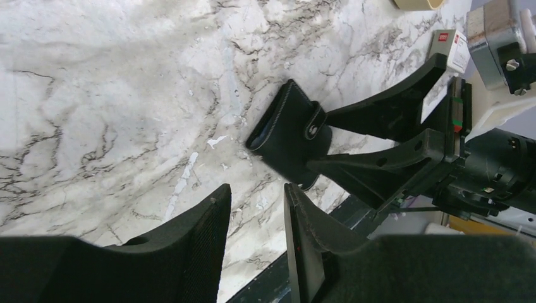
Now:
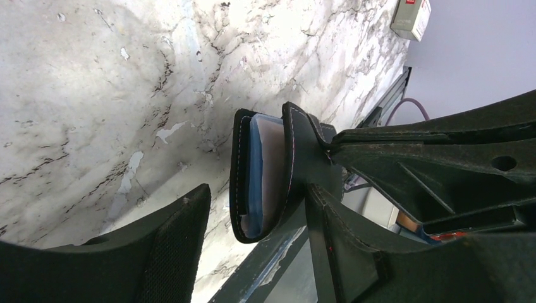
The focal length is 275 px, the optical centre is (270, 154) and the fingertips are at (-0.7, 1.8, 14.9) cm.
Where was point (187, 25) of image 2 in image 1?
[228, 74]
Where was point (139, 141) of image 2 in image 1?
[196, 145]
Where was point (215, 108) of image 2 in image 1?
[248, 128]
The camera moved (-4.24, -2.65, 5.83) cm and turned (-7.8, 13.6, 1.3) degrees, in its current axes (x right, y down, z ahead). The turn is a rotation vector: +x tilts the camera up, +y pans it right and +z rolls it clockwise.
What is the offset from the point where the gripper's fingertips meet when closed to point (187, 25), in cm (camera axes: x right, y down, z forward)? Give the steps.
Match in image 1: (228, 74)
Lens distortion: small
With the camera's turn undone = (228, 74) rotated by (7.8, -13.6, -1.3) degrees = (150, 26)
Disparity in x = 150 - 187 = -37 px
Pixels from centre = 150 - 270 = -120 px
Depth = (focal length * move right - pixels from centre * move ahead) / disparity = (275 * (-4.24) - (-120) * 5.83) / (-37) = (-1166 - (-699.6)) / (-37) = -466.4 / (-37) = 12.6 cm
Right of the camera = (x - centre x) * depth / focal length = (187 - 270) * 12.6 / 275 = -3.8 cm
Down from the camera = (y - centre y) * depth / focal length = (25 - 154) * 12.6 / 275 = -5.9 cm
From the fingertips = (right, down, depth) - fingertips = (-3.8, -5.9, 12.6) - (-0.7, 1.8, 14.9) = (-3.1, -7.7, -2.3) cm
Would the fingertips close on that exact spot? no
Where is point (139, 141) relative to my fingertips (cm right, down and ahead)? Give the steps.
Match in image 1: (196, 145)
Lens distortion: small
With the camera's turn undone = (196, 145) rotated by (7.8, -13.6, -1.3) degrees = (117, 107)
Disparity in y = 107 - 141 = -34 px
Pixels from centre = 107 - 154 = -47 px
Depth = (focal length * move down - pixels from centre * move ahead) / disparity = (275 * (-2.65) - (-47) * 5.83) / (-34) = (-728.75 - (-274.01)) / (-34) = -454.74 / (-34) = 13.4 cm
Right of the camera = (x - centre x) * depth / focal length = (139 - 270) * 13.4 / 275 = -6.4 cm
Down from the camera = (y - centre y) * depth / focal length = (141 - 154) * 13.4 / 275 = -0.6 cm
From the fingertips = (right, down, depth) - fingertips = (-6.4, -0.6, 13.4) - (-0.7, 1.8, 14.9) = (-5.7, -2.4, -1.5) cm
Would the fingertips close on that exact spot? no
